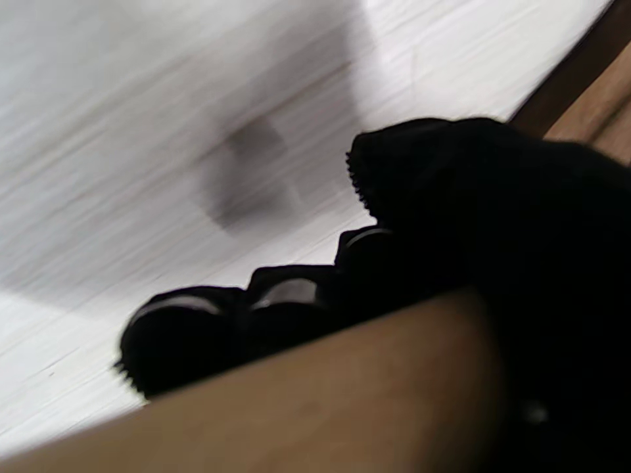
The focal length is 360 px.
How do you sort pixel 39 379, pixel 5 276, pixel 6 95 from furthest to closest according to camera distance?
pixel 39 379
pixel 5 276
pixel 6 95

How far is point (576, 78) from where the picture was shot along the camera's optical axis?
14.7cm

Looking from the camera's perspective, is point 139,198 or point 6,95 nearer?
point 6,95

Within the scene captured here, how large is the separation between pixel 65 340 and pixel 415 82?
14.9cm

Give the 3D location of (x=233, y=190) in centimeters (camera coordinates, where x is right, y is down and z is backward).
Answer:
(-2.6, -1.4, -11.3)

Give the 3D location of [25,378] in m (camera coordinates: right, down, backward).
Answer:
(-0.107, 0.052, -0.131)

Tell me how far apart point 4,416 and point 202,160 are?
0.140 metres

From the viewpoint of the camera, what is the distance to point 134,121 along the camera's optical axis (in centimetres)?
8.2

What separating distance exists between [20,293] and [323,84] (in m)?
0.105

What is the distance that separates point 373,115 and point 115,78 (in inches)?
2.94

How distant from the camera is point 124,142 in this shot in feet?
0.279

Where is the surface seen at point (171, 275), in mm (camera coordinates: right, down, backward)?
(-52, 14, -129)

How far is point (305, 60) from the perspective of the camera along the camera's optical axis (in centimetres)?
9.1

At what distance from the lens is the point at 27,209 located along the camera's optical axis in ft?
0.282

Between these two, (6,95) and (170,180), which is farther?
(170,180)

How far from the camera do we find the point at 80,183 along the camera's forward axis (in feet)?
0.286

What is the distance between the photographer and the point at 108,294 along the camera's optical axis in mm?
119

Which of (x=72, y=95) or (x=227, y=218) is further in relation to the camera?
(x=227, y=218)

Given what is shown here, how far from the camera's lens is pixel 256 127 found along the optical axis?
0.326 ft

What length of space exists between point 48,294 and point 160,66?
7.9 cm

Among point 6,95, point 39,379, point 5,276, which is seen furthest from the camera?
point 39,379

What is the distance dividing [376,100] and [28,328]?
0.133 meters

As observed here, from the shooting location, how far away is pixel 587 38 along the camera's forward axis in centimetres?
14.0
